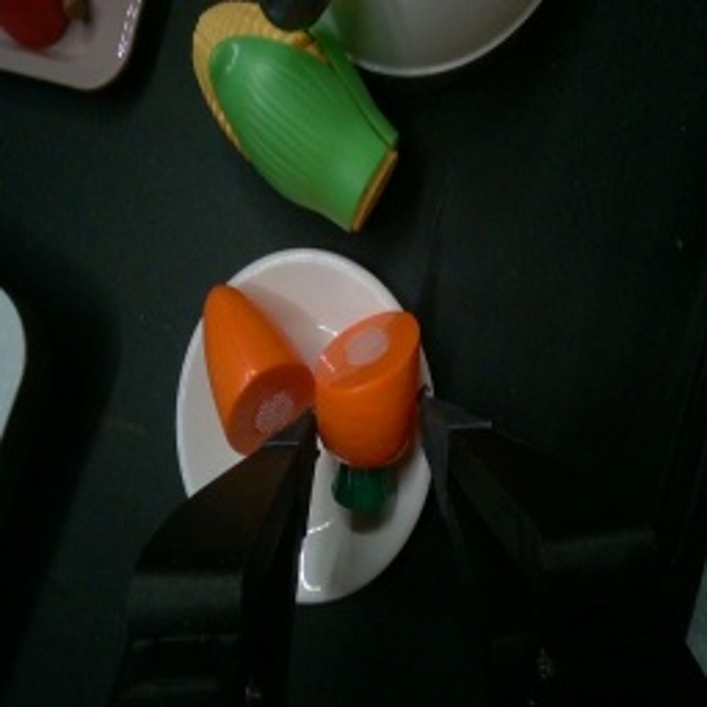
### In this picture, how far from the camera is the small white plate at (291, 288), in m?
Approx. 0.164 metres

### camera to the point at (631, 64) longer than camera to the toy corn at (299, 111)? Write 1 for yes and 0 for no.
1

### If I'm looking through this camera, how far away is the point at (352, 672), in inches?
Approx. 6.7 inches

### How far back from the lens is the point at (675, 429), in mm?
Approx. 157 millimetres

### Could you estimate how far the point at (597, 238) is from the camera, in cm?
Approx. 16.1 centimetres

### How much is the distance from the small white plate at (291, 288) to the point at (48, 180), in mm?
Approx. 120 millimetres

